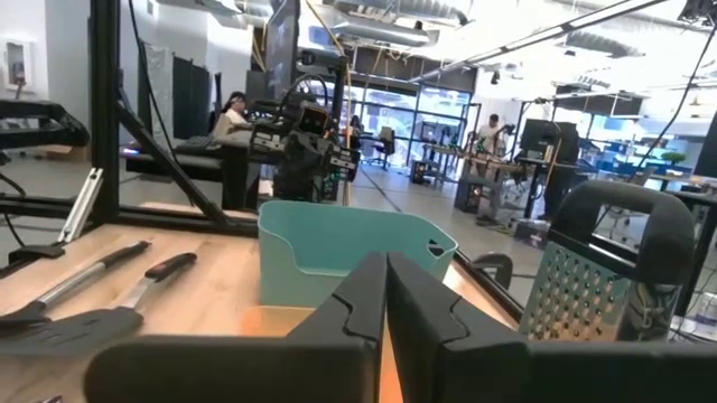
[request] How far into the scene is the spot at (249,245), counting from the camera? Roughly is fine.
[reply] I'd say 73 centimeters.
[request] Is the spot at (25,87) set back farther from the camera than the spot at (621,43)? True or false?
[reply] false
[request] Where along the depth axis is the spot at (214,170), counting from the camera? Roughly is fine.
[reply] Maybe 123 centimeters.
[request] Estimate the distance from the camera to the spot at (340,308). Roughly is fine.
[reply] Somewhere near 7 centimeters.
[request] What's the range from the camera to the spot at (658,122)? Roughly is fine.
[reply] It's 493 centimeters away.
[request] Taking 130 centimeters as the threshold, is the spot at (255,133) beyond it from the camera? True or false?
[reply] false
